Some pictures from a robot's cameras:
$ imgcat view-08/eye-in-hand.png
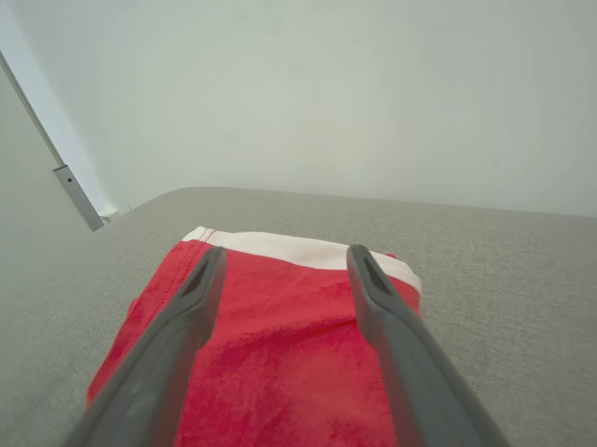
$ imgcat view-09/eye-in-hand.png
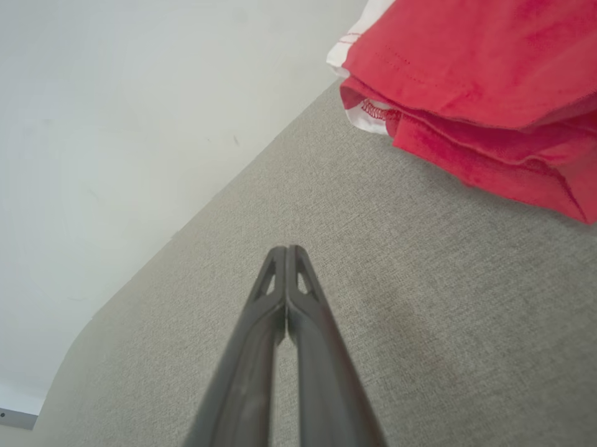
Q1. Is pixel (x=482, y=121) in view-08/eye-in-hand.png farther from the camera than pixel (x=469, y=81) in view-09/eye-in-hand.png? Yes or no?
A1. Yes

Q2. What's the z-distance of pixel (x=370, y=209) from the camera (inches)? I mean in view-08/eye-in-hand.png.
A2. 14.6

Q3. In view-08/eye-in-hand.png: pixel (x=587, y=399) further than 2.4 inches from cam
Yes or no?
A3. Yes

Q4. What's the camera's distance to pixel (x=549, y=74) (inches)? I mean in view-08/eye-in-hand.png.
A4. 14.3

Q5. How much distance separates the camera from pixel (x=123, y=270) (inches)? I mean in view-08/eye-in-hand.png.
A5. 14.0

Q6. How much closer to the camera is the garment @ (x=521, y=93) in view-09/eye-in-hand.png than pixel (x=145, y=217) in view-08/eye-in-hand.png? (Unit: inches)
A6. 15.9

